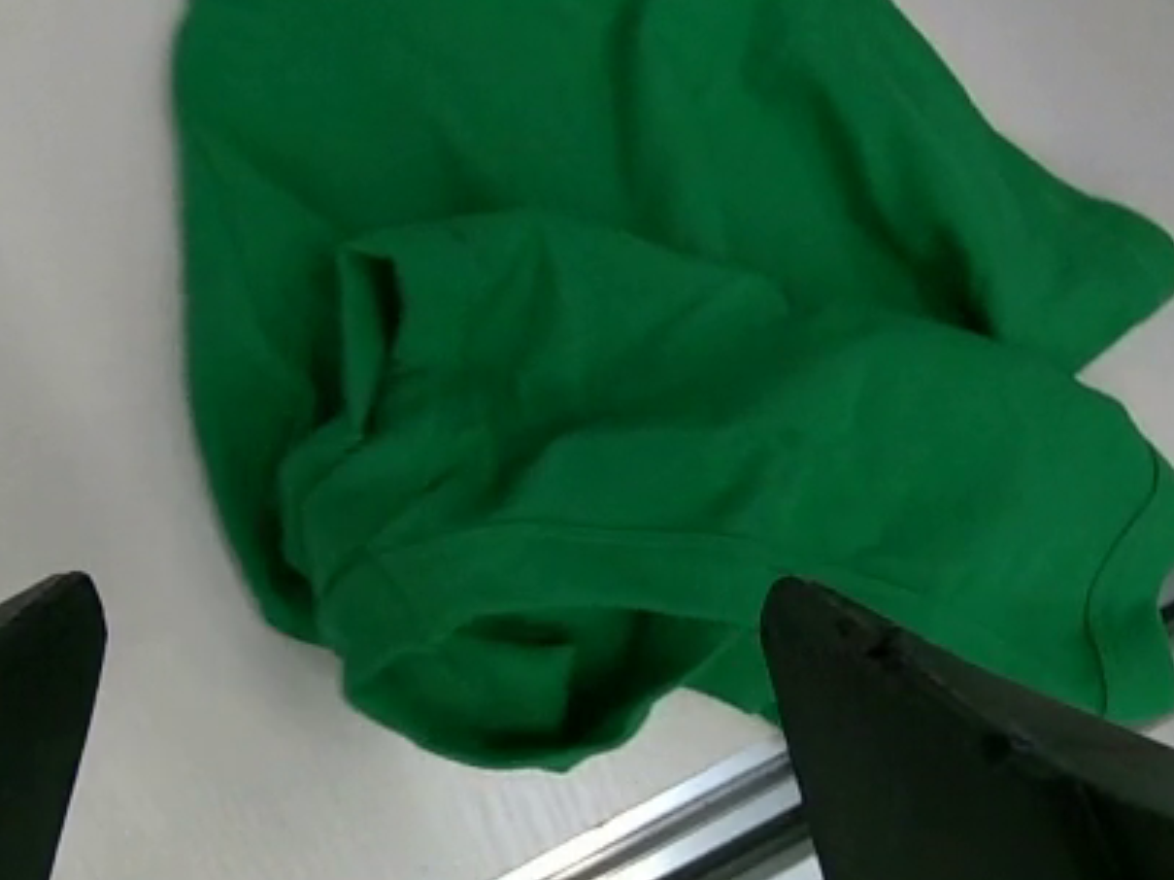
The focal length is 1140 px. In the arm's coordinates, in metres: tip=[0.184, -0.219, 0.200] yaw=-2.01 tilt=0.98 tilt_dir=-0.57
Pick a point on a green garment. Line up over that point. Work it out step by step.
Green garment: at (630, 289)
Spot straight below the gripper: (346, 599)
Error right in the image ≈ 0.082 m
Error up in the image ≈ 0.088 m
Image right, in the arm's axes = (cos(yaw), sin(yaw)) = (cos(-2.01), sin(-2.01)) = (-0.425, -0.905)
Image up, in the arm's axes = (-sin(yaw), cos(yaw)) = (0.905, -0.425)
Move = error right * image right + error up * image up = 0.082 * (-0.425, -0.905) + 0.088 * (0.905, -0.425) = (0.045, -0.112) m
New position = tip + move = (0.184, -0.219) + (0.045, -0.112) = (0.229, -0.331) m
Distance to move = sqrt(0.045^2 + (-0.112)^2) = 0.121 m
Lined up already (within 0.02 m)? 0.121 >= 0.02, so no
